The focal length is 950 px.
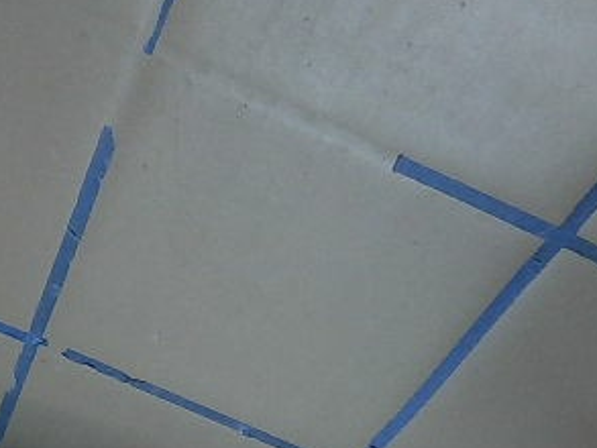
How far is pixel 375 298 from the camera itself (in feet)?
1.85

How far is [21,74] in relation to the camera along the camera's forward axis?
0.50 meters

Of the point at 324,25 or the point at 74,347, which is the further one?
the point at 74,347

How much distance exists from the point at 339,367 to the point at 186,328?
10.0cm

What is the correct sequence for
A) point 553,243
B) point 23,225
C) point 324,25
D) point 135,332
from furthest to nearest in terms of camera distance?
point 135,332 > point 23,225 > point 553,243 > point 324,25

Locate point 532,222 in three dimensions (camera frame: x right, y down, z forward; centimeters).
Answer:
(12.2, 0.0, 51.8)

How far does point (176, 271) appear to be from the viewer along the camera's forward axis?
1.869 ft

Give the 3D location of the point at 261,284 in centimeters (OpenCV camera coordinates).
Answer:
(-2.2, 3.6, 56.7)

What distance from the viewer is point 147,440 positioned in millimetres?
670

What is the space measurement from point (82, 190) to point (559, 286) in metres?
0.27

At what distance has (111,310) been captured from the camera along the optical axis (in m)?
0.60

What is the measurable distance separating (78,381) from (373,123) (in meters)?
0.29

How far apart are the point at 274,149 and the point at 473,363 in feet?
0.62

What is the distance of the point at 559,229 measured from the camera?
0.52m

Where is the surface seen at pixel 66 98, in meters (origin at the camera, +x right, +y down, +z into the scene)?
(-0.125, -0.068, 0.504)

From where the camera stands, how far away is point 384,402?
2.020 feet

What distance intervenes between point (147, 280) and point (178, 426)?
0.14 meters

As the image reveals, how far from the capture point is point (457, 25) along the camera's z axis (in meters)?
0.46

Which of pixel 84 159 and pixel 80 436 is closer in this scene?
pixel 84 159

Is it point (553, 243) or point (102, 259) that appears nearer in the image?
point (553, 243)

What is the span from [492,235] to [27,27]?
269 millimetres

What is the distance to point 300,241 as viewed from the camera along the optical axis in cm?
54.4

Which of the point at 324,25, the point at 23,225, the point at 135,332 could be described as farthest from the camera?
the point at 135,332
